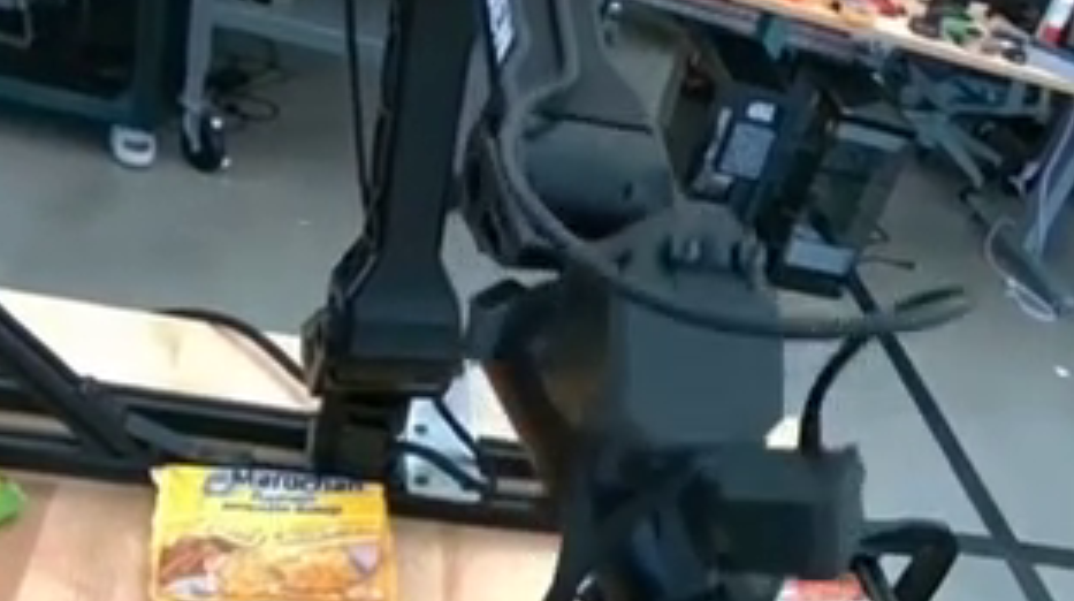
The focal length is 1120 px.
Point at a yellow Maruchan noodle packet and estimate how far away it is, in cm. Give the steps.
Pixel: (267, 537)
Endpoints: (153, 543), (391, 556)
Apparent span = √((391 - 153)² + (556 - 543)²) = 238 px
Physical span ≈ 13.2 cm
Distance from the camera = focal length · physical span / apparent span = 1120 · 13.2 / 238 = 62.1 cm
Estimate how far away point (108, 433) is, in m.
0.660
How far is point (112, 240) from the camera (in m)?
2.361
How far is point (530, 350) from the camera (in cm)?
39.7
